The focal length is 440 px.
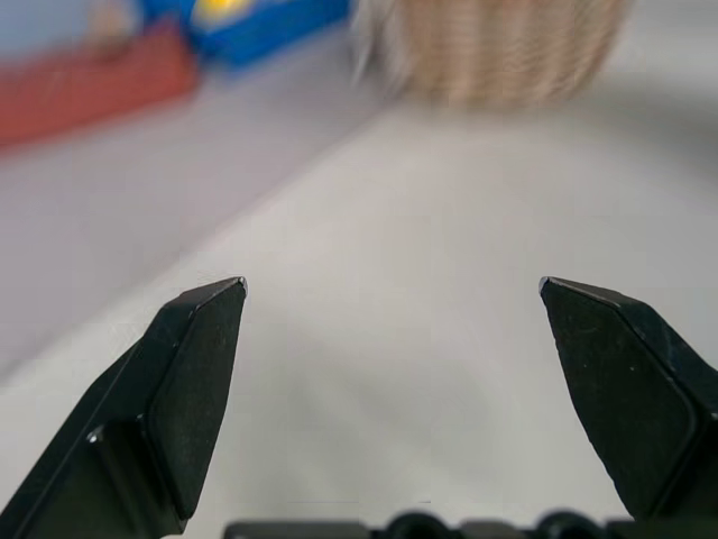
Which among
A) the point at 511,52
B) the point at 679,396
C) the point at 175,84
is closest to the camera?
the point at 679,396

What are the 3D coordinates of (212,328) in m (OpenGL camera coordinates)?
(-0.027, -0.011, -0.082)

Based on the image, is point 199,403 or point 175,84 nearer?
point 199,403

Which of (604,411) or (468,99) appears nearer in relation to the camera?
(604,411)

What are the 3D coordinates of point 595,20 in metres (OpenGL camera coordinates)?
(0.172, 0.181, -0.318)

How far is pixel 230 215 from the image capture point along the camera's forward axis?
0.32 metres

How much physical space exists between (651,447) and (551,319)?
0.04 metres

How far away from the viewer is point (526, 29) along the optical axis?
12.05 inches

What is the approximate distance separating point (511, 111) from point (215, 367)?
1.171 ft

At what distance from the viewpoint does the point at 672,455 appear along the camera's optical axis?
0.06m

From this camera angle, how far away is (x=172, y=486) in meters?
0.07

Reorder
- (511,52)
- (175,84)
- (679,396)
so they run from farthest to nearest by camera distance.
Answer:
(175,84), (511,52), (679,396)

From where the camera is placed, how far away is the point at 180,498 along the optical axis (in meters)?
0.07

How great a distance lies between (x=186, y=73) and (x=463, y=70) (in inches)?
10.80

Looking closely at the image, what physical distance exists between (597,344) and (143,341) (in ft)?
0.26

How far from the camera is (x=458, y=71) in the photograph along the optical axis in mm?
331

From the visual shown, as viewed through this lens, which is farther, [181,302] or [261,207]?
[261,207]

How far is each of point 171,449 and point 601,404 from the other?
0.242ft

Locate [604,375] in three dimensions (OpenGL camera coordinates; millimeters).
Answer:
(45, -19, -80)

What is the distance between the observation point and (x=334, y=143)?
0.37 meters

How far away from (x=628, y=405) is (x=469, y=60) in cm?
30.8

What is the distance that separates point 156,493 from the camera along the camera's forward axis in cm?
6.5

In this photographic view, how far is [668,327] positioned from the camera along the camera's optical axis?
74 millimetres
